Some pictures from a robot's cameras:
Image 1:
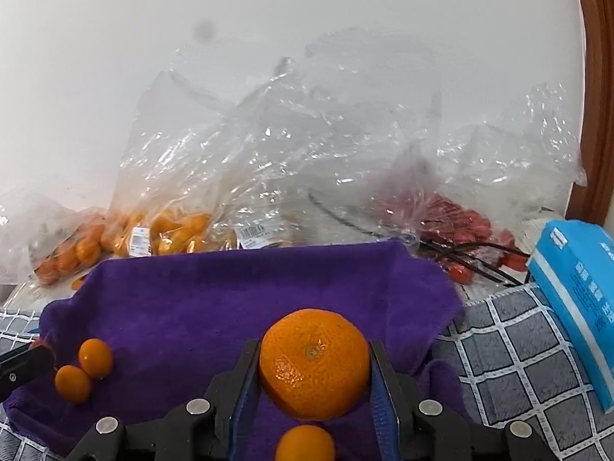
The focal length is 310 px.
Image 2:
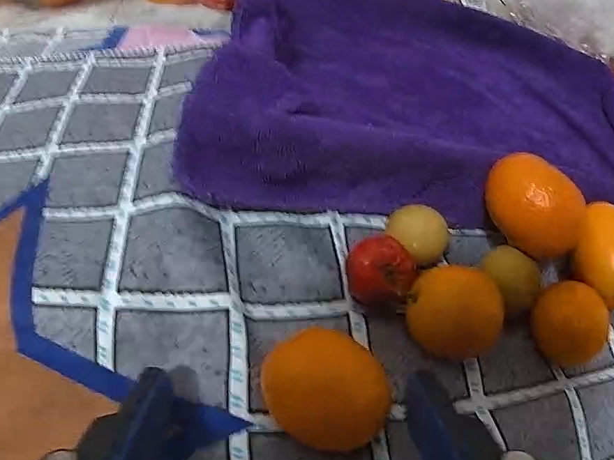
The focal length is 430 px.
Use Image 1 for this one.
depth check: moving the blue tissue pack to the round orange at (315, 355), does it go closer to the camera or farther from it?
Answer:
closer
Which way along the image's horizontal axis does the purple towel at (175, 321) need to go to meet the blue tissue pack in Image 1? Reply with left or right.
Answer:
right
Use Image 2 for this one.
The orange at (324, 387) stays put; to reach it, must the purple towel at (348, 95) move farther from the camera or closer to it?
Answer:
closer
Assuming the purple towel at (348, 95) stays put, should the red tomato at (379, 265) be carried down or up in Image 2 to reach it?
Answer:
up
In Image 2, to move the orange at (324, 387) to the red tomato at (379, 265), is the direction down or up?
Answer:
up
